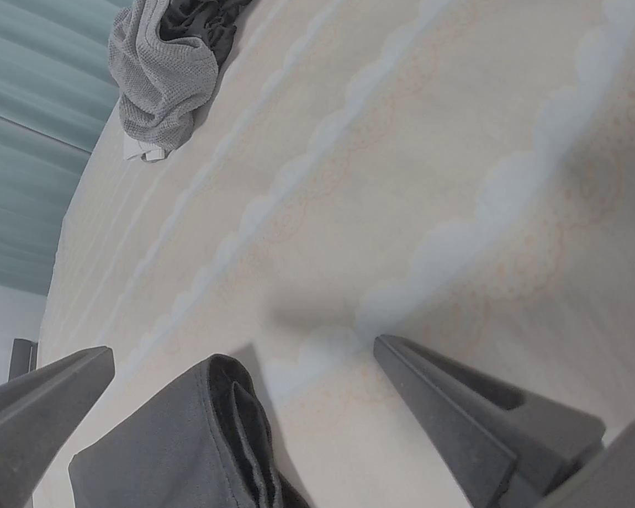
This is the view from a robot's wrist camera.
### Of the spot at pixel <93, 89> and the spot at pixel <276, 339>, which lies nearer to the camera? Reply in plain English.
The nearer one is the spot at pixel <276, 339>.

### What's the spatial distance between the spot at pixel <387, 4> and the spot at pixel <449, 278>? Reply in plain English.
I'd say 13.7 cm.

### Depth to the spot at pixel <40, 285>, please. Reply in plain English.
Estimated at 168.2 cm.

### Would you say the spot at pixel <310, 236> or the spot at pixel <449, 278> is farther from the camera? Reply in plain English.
The more distant is the spot at pixel <310, 236>.

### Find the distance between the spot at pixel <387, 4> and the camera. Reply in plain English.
11.9 cm, roughly.

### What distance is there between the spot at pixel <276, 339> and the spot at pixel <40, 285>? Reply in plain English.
The distance is about 275.3 cm.

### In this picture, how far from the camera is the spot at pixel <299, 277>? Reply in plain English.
12.4 cm, roughly.

